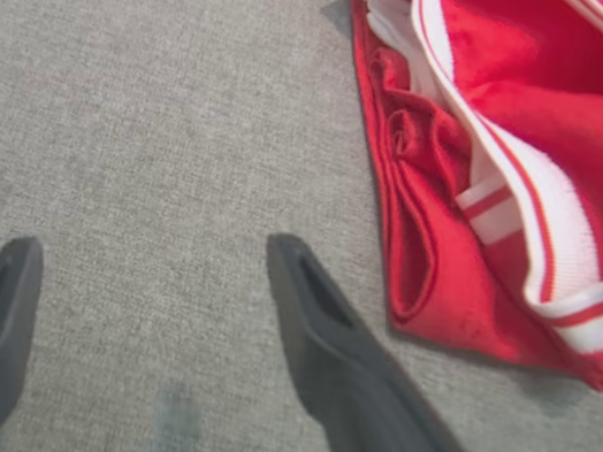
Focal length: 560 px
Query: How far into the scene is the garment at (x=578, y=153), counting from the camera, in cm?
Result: 18.7 centimeters.
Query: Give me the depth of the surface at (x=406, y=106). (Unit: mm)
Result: 199 millimeters.
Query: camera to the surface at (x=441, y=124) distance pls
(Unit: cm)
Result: 18.8 centimeters.
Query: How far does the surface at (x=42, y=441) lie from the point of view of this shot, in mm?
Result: 120 millimeters.
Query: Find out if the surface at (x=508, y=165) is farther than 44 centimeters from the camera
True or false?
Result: False.
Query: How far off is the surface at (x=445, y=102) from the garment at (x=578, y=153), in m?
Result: 0.040 meters.
